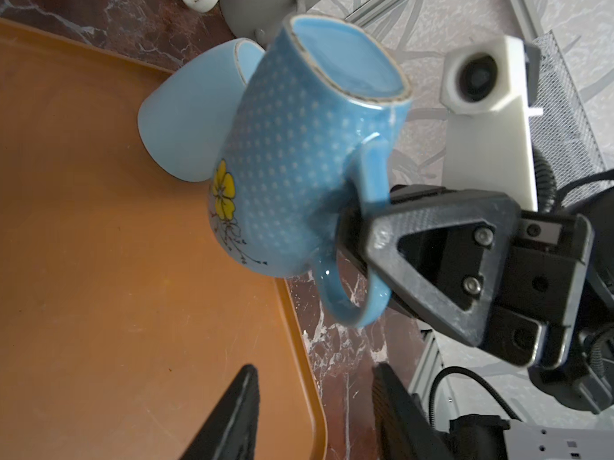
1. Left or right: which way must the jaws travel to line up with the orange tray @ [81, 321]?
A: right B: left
B
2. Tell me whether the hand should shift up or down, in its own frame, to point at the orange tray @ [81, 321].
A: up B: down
B
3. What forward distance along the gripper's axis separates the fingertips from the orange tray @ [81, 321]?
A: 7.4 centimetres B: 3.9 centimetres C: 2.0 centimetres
A
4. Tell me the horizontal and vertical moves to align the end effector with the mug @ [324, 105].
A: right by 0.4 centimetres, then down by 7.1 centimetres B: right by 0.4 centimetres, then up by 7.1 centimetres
B
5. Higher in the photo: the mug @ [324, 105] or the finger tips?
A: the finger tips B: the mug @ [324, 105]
B
